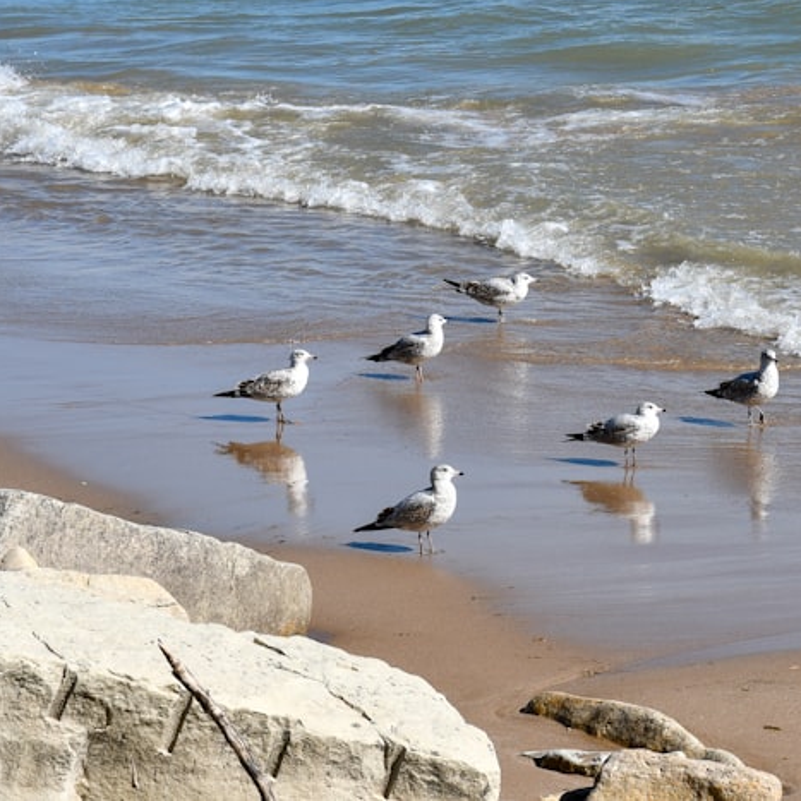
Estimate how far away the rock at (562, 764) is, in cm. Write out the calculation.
Opposite edges: (521, 754), (609, 758)
Real size ≈ 21.9 cm
Size in pixels = √((609 − 521)² + (758 − 754)²) = 88 px
Focal length ≈ 4060 px
Distance from the camera = focal length × real size ÷ size in pixels = 4060 × 21.9 ÷ 88 = 1010.4 cm
